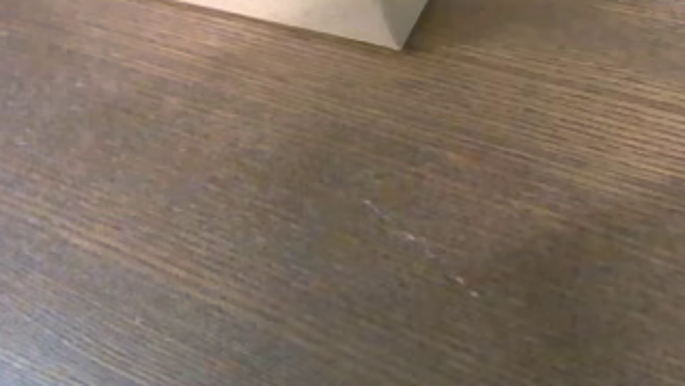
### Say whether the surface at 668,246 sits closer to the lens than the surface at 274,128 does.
Yes

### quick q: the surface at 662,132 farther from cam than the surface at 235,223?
No

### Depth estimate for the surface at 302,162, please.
About 232 mm

